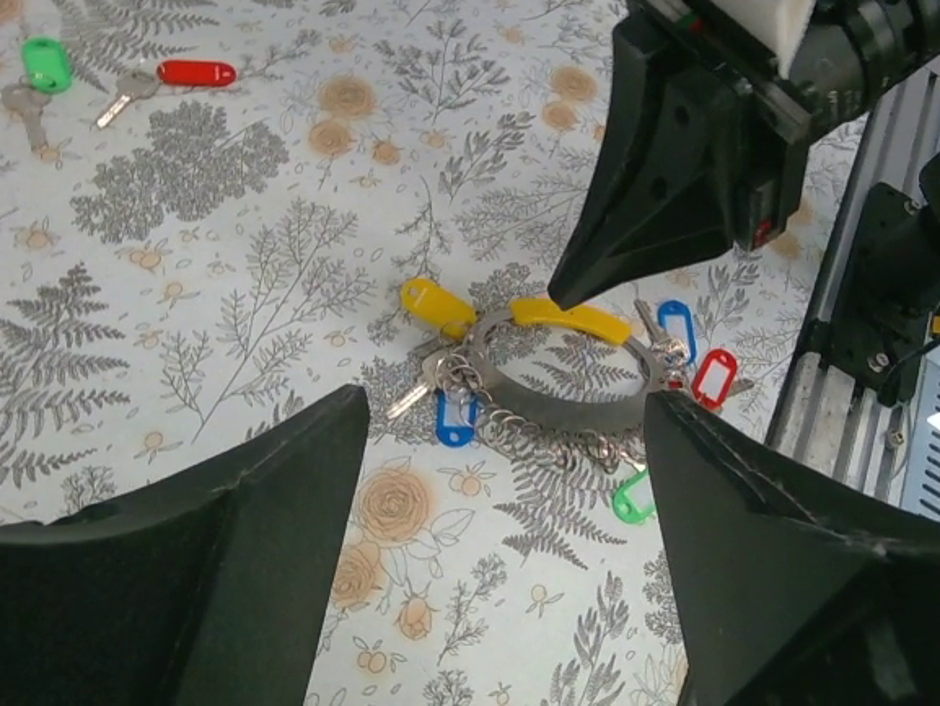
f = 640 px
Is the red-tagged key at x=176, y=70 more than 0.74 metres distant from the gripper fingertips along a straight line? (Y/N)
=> N
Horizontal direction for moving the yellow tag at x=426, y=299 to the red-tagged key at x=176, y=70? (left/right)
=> Left
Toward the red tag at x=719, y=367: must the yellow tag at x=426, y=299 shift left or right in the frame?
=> Right
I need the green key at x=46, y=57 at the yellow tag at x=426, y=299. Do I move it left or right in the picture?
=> Right
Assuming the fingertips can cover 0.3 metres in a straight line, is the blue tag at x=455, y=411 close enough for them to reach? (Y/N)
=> Y
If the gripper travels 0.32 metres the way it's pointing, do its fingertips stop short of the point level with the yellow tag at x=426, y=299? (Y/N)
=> N
